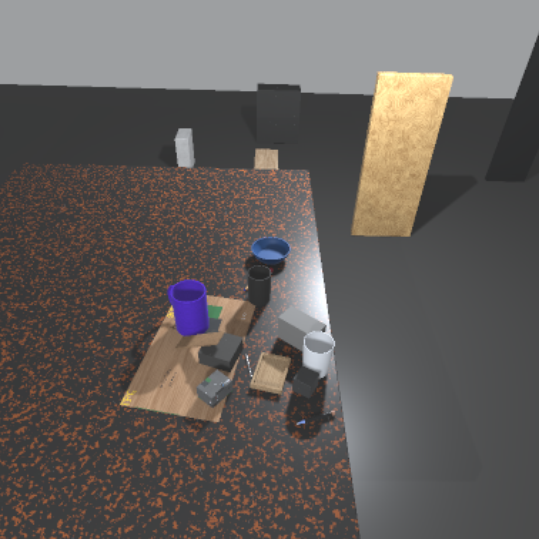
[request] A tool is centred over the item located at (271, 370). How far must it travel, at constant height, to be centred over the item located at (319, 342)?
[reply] 102 mm
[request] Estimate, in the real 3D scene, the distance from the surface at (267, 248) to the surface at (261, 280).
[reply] 261 mm
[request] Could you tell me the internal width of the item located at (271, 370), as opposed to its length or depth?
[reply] 58 mm
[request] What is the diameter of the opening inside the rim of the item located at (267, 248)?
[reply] 108 mm
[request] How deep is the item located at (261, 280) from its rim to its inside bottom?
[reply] 82 mm
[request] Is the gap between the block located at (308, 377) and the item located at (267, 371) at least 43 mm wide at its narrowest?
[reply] no
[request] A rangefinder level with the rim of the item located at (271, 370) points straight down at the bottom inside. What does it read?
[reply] 8 mm
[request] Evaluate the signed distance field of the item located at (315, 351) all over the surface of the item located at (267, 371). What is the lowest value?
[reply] 29 mm
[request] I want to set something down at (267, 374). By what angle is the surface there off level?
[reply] 1°
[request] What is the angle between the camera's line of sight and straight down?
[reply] 52°
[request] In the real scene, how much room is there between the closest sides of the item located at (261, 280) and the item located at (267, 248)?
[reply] 98 mm
